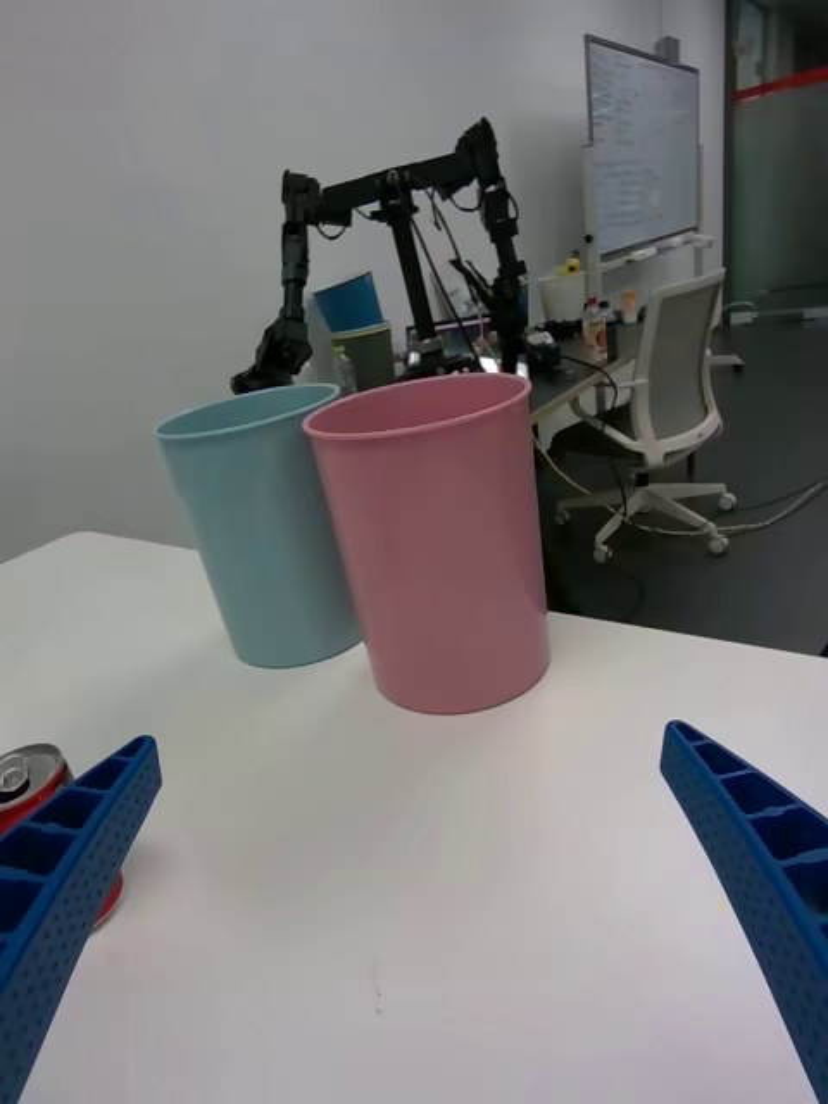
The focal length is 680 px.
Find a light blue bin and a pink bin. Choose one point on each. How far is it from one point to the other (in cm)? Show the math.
Light blue bin: pixel (257, 508), depth: about 54.5 cm
Pink bin: pixel (435, 514), depth: about 43.6 cm
Difference in the image plane: about 13.8 cm
Depth difference = 54.5 - 43.6 = 10.9 cm
Total distance = sqrt(difference in the image plane^2 + depth difference^2) = sqrt(13.8^2 + 10.9^2) = 17.6 cm
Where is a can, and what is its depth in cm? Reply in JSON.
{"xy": [35, 771], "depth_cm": 36.5}
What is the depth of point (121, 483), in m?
1.711
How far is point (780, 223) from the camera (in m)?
5.939
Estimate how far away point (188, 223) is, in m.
1.785
